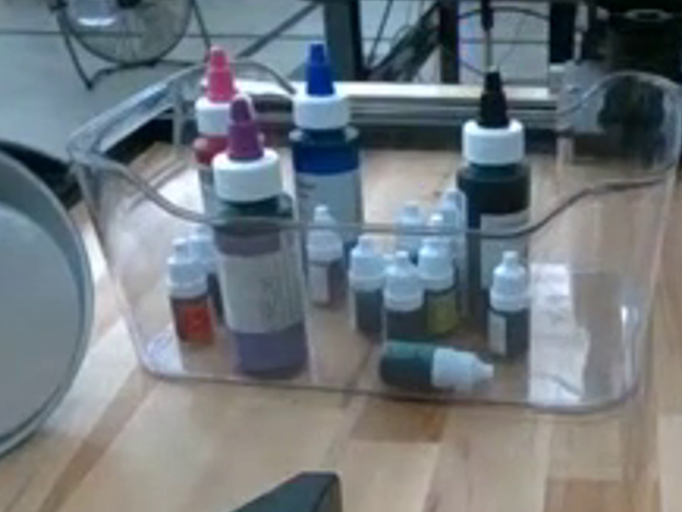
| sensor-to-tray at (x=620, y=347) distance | 0.41 m |
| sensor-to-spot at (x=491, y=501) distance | 0.37 m |
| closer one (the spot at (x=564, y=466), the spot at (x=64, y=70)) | the spot at (x=564, y=466) |
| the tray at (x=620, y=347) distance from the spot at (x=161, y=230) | 0.20 m |
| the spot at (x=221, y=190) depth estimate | 0.44 m |
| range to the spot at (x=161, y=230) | 0.46 m |
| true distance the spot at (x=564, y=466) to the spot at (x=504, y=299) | 0.07 m |
